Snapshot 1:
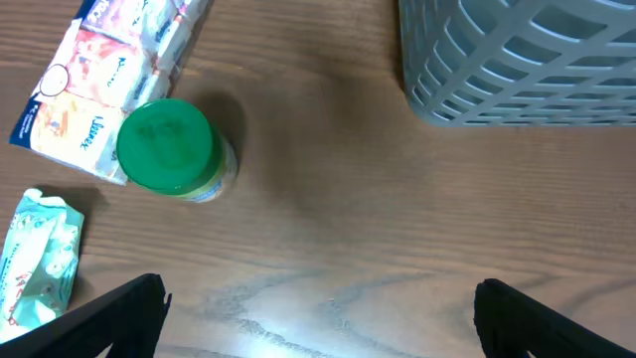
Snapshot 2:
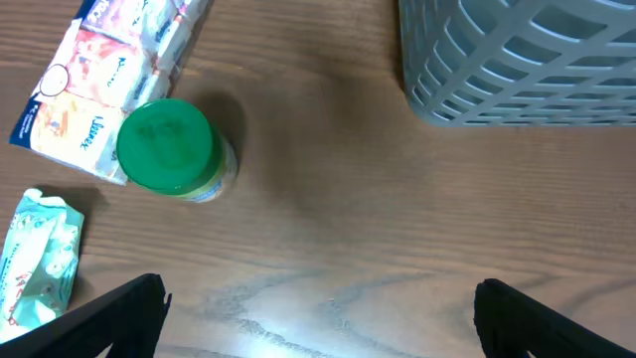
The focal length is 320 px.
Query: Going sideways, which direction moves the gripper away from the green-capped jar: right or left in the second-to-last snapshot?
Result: right
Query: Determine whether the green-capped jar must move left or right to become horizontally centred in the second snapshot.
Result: right
